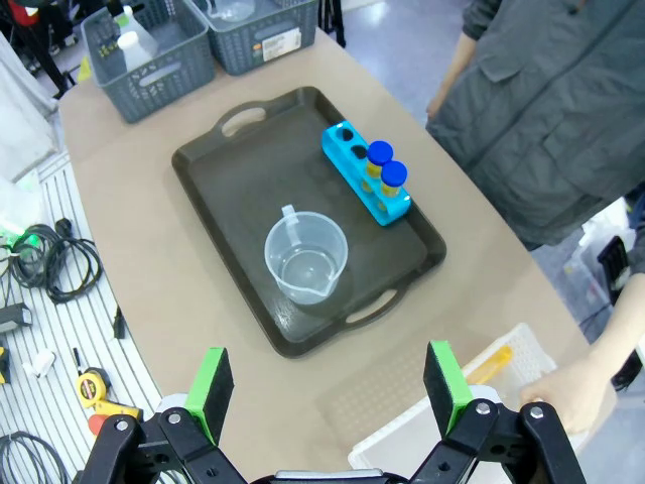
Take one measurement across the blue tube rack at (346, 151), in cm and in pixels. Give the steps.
Actual size ~ 17.4 cm
Edges: (331, 127), (400, 217)
Size in the image = sqrt((400 - 331)**2 + (217 - 127)**2) = 113 px
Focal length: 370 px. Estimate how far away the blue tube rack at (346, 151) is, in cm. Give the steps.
Depth = focal length * actual size / size in the image = 370 * 17.4 / 113 = 57.0 cm
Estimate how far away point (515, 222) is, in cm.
62.5
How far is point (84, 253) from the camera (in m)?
0.663
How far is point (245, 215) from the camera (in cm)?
55.4
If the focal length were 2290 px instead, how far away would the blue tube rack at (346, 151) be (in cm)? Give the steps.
Depth = focal length * actual size / size in the image = 2290 * 17.4 / 113 = 352.6 cm
